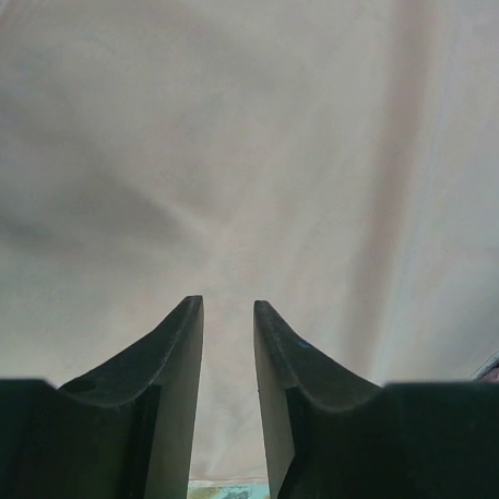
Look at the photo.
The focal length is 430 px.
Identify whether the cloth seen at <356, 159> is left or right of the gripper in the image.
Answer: right
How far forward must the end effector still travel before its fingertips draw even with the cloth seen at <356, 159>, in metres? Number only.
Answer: 0.071
